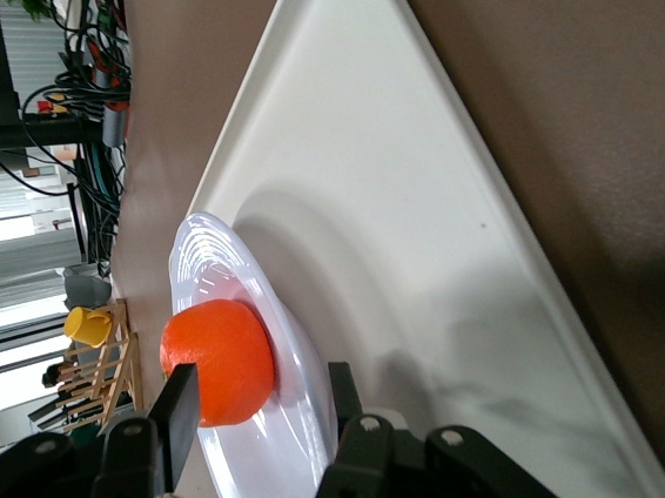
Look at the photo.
Along the direction of approach, how far does the orange lie ahead of the tips? Round it. Reply in plain English.
Roughly 2 in.
I'd like the distance from the camera to the plate seen at column 277, row 453. Round it. Reply in plain English.
About 10 in.
Would the jaws have to travel up or down in the wrist-cam image to be aimed directly at the plate seen at column 277, row 453? Reply in plain English.
Needs to go down.
